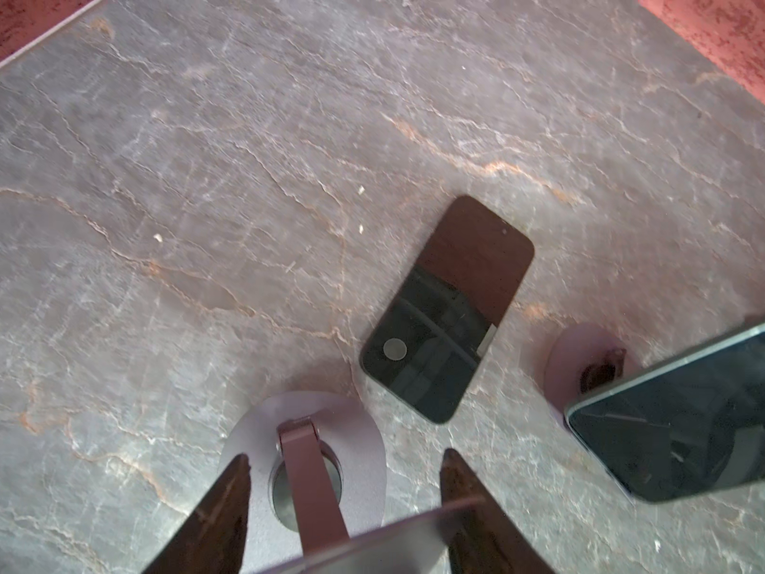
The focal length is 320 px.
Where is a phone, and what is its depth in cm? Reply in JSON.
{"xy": [428, 343], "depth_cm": 21.7}
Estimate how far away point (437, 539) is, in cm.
7.2
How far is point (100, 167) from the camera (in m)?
0.218
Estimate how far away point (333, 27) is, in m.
0.272
